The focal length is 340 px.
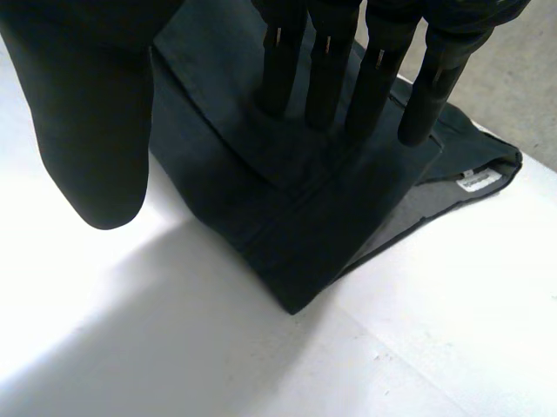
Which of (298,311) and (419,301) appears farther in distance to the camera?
(419,301)

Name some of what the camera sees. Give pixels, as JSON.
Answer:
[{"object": "small white label", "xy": [477, 179]}]

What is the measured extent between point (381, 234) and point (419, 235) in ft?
0.137

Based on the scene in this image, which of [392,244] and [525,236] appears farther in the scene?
[525,236]

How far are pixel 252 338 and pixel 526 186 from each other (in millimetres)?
439

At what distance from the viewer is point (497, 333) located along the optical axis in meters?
0.211

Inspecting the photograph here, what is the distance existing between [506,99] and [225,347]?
61.0 cm

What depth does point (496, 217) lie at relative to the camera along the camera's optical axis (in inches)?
12.84

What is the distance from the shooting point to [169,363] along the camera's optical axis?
13.2cm

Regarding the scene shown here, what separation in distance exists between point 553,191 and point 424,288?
0.385 metres

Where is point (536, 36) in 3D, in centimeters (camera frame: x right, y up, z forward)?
(38.3, 24.8, 49.9)

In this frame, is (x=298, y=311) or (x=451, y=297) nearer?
(x=298, y=311)

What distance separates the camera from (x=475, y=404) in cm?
16.9

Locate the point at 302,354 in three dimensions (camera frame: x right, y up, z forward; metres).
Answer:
(0.012, -0.067, 0.154)

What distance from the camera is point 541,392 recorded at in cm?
19.1

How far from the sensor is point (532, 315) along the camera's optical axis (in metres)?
0.237

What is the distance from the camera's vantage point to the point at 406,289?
209mm

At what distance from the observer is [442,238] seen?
10.38 inches
